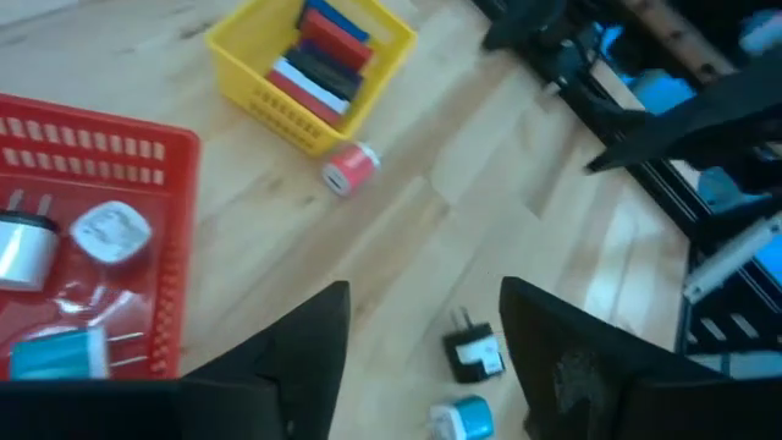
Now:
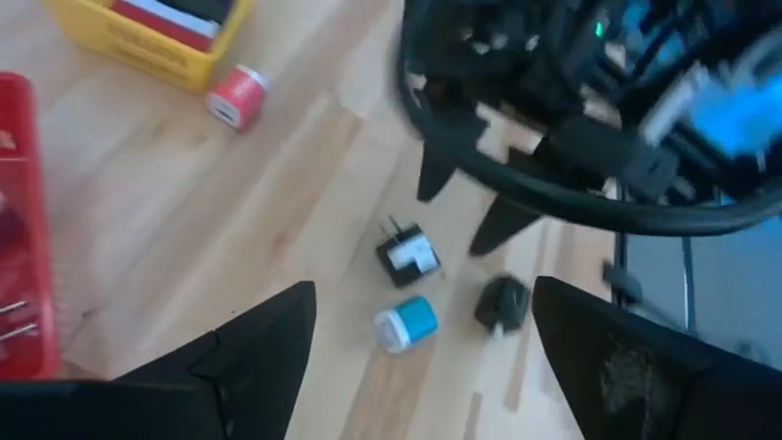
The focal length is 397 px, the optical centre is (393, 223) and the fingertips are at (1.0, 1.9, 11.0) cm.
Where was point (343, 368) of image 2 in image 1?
out of view
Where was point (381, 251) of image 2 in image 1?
[449, 343]
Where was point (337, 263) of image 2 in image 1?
[404, 345]
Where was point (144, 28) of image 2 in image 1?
[288, 98]
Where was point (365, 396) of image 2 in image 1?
out of view
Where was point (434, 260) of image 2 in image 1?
[500, 364]
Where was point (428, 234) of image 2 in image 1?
[497, 337]
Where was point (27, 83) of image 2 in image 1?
[198, 140]
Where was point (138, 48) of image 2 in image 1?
[279, 113]
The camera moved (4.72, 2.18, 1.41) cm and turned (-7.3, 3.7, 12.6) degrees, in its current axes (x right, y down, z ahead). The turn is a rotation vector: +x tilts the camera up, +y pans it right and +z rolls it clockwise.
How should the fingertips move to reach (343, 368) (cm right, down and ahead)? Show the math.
Match in image 1: out of view, so can't triangulate
Estimated depth ≈ 27.1 cm
Right of the camera = (x − centre x) × depth / focal length = (343 − 393) × 27.1 / 397 = -3.4 cm
Down from the camera = (y − centre y) × depth / focal length = (368 − 223) × 27.1 / 397 = 9.9 cm
From the fingertips = (right, down, depth) − fingertips = (-3.4, 9.9, 27.1) − (1.0, 1.9, 11.0) = (-4.4, 8.0, 16.1) cm
Would the fingertips close on that exact spot? no
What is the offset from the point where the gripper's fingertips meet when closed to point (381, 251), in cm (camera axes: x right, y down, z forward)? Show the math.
Match in image 1: (449, 343)
Lens distortion: small
Corrected for the turn = (449, 343) rotated by (7.3, -3.7, -12.6) degrees = (440, 278)
Disparity in x = 440 − 381 = 59 px
Pixels from centre = 440 − 393 = 47 px
Depth = (focal length × move right − pixels from centre × move ahead) / disparity = (397 × 4.72 − 47 × 1.41) / 59 = (1873.84 − 66.27) / 59 = 1807.57 / 59 = 30.6 cm
Right of the camera = (x − centre x) × depth / focal length = (381 − 393) × 30.6 / 397 = -0.9 cm
Down from the camera = (y − centre y) × depth / focal length = (251 − 223) × 30.6 / 397 = 2.2 cm
From the fingertips = (right, down, depth) − fingertips = (-0.9, 2.2, 30.6) − (1.0, 1.9, 11.0) = (-1.9, 0.3, 19.6) cm
Would the fingertips close on that exact spot? no
